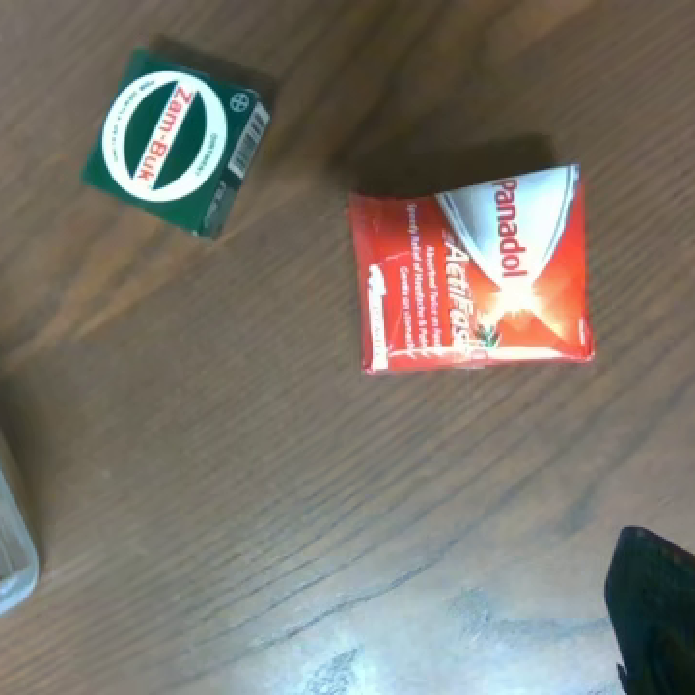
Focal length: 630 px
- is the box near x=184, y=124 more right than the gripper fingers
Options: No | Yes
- No
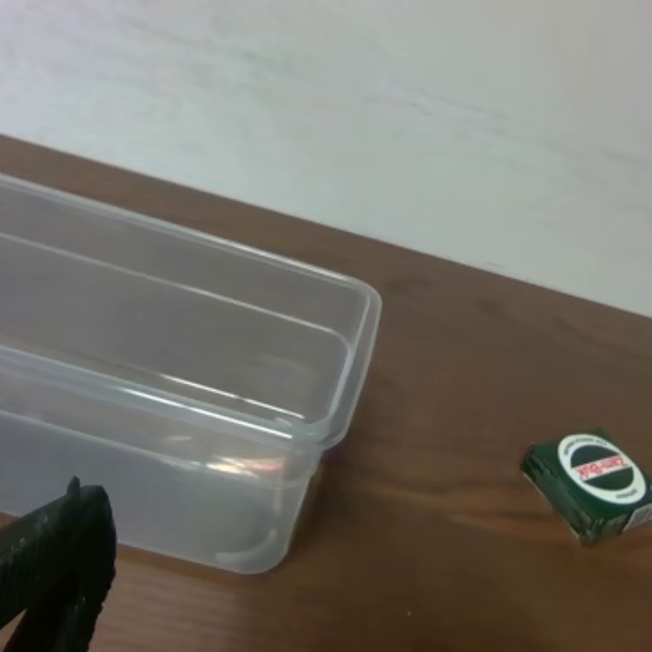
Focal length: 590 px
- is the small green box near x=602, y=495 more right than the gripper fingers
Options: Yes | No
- Yes
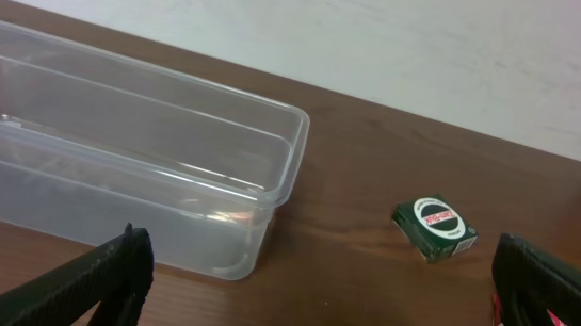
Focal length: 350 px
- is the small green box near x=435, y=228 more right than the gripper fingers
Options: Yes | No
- Yes
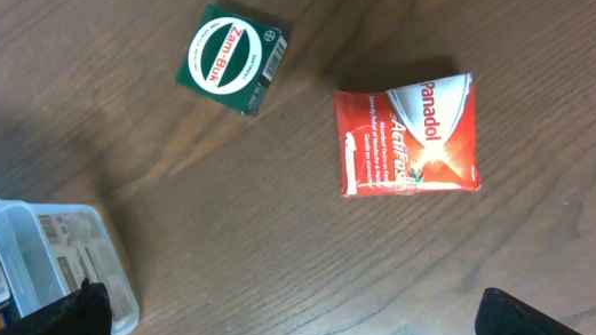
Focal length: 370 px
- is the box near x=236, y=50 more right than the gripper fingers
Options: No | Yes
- No
